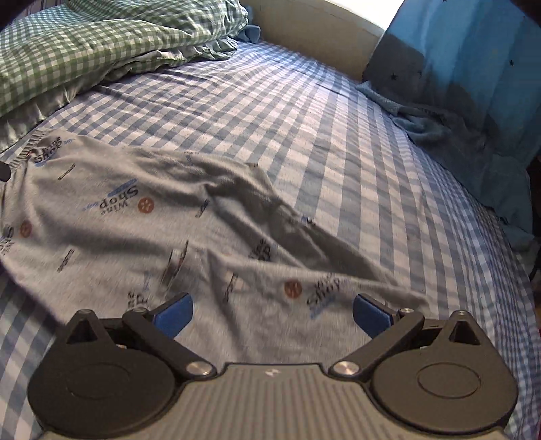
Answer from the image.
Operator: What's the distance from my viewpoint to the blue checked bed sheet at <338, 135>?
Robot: 0.463 m.
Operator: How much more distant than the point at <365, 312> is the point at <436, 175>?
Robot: 0.459 m.
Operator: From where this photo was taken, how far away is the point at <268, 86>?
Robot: 0.507 m.
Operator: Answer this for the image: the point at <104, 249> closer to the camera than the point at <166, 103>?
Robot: Yes.
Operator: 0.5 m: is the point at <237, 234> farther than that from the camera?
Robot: No.
